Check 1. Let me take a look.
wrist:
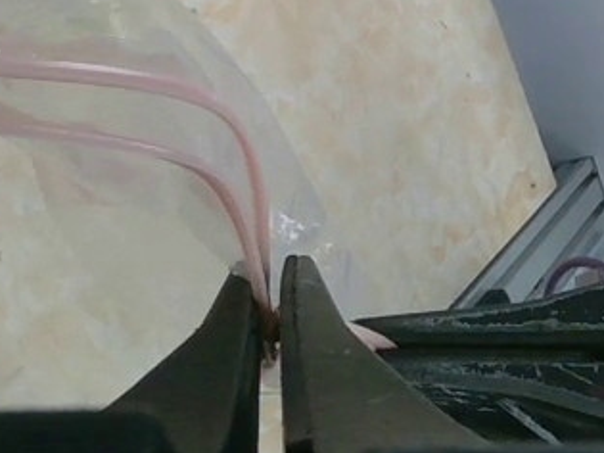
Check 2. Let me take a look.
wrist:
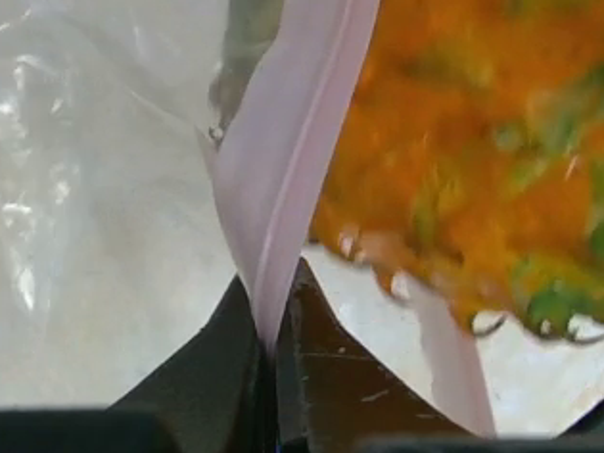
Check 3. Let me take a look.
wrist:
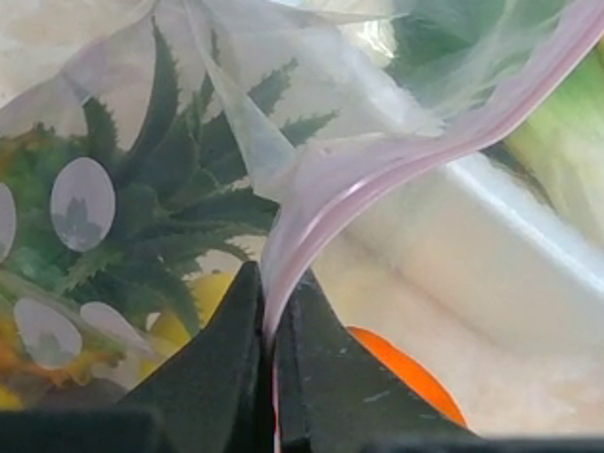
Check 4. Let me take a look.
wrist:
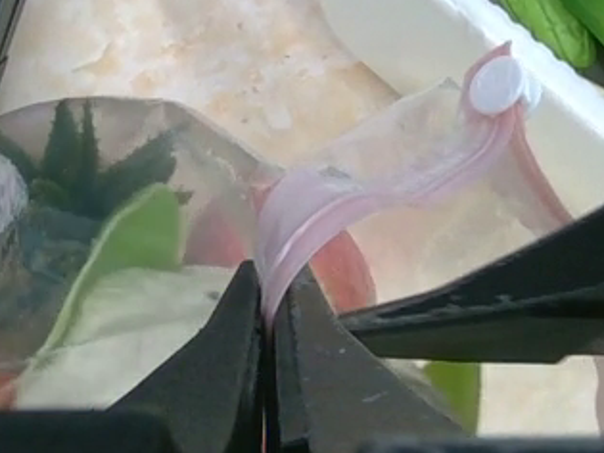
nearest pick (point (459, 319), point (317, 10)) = Point (459, 319)
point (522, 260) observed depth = 16.5cm
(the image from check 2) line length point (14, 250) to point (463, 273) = 20.9cm
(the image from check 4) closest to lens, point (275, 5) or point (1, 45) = Point (1, 45)
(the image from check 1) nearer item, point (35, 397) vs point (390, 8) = Point (35, 397)
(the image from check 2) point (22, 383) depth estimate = 31.3cm
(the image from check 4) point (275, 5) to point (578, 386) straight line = 27.6cm
